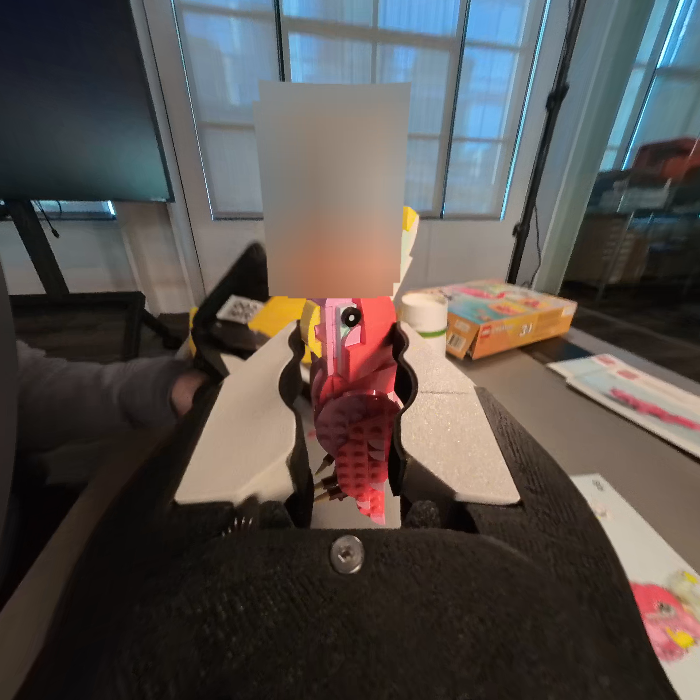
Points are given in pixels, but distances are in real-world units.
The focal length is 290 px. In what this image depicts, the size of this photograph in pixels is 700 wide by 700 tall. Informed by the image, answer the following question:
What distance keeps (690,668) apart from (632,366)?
428mm

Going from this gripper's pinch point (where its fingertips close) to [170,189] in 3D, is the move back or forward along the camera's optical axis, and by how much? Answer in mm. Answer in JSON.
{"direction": "forward", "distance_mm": 1108}

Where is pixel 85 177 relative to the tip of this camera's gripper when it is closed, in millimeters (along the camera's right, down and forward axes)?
(-1061, -681, 1025)

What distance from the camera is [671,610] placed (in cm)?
18.5

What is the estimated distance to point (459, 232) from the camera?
3.162 metres

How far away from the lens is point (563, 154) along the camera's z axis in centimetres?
269.5

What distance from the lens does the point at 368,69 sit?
2458 mm

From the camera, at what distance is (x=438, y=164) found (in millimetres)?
2894

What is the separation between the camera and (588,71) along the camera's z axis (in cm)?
241.2

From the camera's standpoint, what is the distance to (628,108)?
3013 millimetres

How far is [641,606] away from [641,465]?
6.00 inches

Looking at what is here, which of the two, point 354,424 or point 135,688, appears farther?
point 354,424

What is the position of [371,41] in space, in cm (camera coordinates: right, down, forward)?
(17.3, -250.6, 238.7)

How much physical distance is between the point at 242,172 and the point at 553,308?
2845 mm

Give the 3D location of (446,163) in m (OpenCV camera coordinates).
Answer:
(0.960, -1.845, 2.912)

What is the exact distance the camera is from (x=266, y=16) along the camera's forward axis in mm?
2190

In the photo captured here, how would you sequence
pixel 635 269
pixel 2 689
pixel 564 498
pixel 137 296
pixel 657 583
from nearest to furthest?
pixel 564 498
pixel 2 689
pixel 657 583
pixel 137 296
pixel 635 269

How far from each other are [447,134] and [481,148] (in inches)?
15.76

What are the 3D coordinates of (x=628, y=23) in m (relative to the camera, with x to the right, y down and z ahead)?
(2.203, -2.577, 2.321)

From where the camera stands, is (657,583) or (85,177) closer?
(657,583)

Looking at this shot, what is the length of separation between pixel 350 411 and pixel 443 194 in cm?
346.0

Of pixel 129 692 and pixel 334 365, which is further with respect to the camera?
pixel 334 365

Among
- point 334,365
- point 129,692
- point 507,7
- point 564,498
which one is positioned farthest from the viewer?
point 507,7

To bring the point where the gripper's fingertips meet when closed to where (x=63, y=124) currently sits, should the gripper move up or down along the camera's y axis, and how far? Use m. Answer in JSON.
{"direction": "up", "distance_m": 0.824}

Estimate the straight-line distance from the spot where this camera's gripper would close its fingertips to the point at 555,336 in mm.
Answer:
570

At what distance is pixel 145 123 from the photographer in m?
1.145

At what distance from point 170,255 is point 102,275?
2.300 feet
